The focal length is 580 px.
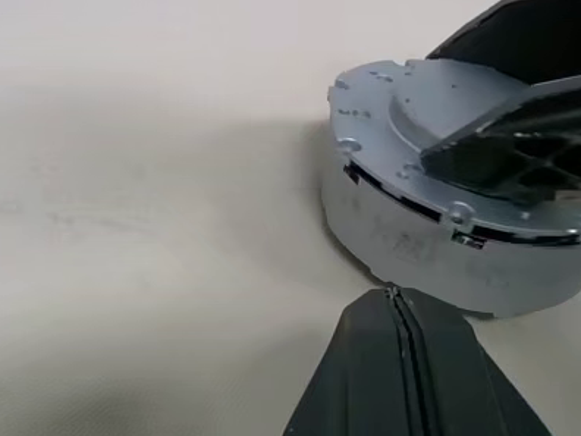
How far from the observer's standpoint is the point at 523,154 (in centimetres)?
11.7

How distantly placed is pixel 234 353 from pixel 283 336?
13mm

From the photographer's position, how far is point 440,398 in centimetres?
6.1

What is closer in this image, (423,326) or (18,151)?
(423,326)

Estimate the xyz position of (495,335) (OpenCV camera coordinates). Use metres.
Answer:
(0.053, 0.030, 0.144)

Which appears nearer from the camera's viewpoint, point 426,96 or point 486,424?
point 486,424

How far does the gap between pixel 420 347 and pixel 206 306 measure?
0.073 metres

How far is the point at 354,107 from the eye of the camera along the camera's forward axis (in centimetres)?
15.8

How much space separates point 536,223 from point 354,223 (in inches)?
1.76

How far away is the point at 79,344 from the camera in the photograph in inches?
4.75

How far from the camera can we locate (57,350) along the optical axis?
0.118m

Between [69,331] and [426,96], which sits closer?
[69,331]

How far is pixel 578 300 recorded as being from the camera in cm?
16.0

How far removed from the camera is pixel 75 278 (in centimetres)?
13.4

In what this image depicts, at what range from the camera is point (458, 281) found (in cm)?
13.9

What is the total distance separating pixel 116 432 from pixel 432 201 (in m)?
0.081

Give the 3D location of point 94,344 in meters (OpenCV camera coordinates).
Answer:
(-0.040, 0.026, 0.121)

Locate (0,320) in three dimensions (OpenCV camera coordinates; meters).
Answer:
(-0.059, 0.021, 0.122)

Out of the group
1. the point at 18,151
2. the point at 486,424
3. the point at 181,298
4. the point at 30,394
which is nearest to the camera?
the point at 486,424

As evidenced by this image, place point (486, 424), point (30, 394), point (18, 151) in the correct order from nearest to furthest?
point (486, 424) → point (30, 394) → point (18, 151)

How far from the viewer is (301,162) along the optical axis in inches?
7.34

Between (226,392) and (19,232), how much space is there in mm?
64
